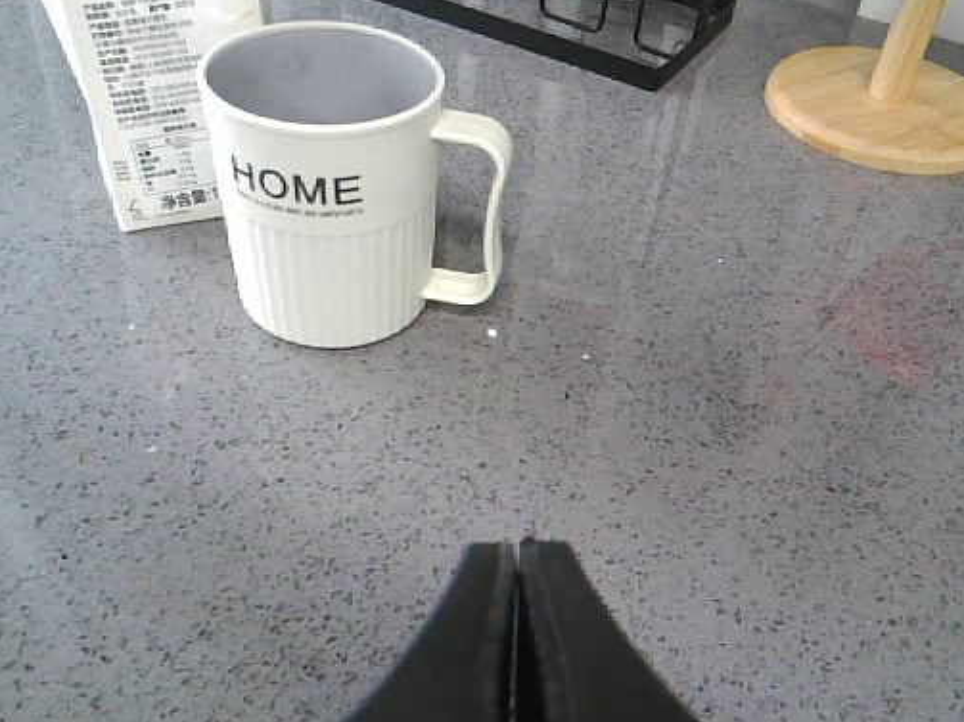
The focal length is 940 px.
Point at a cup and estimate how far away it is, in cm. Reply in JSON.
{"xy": [359, 282], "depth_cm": 34.0}
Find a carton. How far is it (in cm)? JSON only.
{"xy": [133, 12], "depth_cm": 35.0}
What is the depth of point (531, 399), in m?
0.351
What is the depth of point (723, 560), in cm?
30.5
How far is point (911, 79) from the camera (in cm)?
52.9
